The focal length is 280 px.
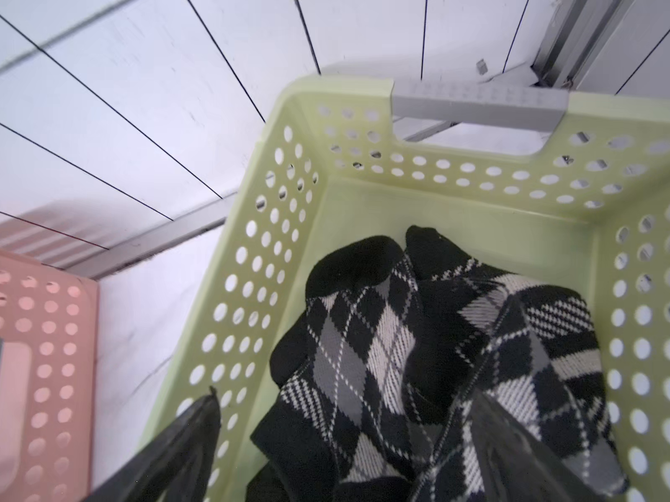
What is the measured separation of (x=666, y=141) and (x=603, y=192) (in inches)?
1.45

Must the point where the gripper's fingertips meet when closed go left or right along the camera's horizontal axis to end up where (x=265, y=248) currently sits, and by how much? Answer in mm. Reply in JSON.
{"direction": "left", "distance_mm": 47}

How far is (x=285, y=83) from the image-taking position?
0.636 feet

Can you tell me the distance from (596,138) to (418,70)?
0.441 ft

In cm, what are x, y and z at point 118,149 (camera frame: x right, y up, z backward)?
(-15.2, 6.6, -20.2)

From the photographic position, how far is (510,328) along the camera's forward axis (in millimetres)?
121

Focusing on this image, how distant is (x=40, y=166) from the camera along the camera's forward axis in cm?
19.7

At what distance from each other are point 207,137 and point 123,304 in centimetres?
15.7

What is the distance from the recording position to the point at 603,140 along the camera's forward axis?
0.401ft

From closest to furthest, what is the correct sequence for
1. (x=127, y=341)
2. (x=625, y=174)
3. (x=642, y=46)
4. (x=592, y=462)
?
1. (x=592, y=462)
2. (x=625, y=174)
3. (x=642, y=46)
4. (x=127, y=341)

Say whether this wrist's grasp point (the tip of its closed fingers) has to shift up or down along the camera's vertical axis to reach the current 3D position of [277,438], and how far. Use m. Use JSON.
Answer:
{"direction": "down", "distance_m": 0.043}

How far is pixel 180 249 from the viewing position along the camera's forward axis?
0.25 meters

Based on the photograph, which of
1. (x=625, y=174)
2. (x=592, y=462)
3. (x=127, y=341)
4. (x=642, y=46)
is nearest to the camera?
(x=592, y=462)

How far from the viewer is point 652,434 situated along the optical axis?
4.34 inches

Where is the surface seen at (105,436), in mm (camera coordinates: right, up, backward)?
(-175, -132, -220)

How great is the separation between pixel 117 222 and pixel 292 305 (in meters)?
0.18

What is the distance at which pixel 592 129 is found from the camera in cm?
12.0

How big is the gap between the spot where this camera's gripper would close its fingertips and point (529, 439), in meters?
0.05

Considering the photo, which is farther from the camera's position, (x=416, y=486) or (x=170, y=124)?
(x=170, y=124)

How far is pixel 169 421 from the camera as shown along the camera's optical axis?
5.26 inches

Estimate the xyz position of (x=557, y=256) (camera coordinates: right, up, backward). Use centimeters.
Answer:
(14.2, -0.3, -17.5)

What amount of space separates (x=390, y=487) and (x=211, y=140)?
9.14 inches

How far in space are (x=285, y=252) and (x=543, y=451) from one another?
0.16 m

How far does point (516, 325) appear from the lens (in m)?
0.12

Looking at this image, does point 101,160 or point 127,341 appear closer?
point 101,160

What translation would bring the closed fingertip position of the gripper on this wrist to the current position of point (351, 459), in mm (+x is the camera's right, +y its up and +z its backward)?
(5, -44, -41)

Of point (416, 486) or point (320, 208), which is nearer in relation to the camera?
point (416, 486)
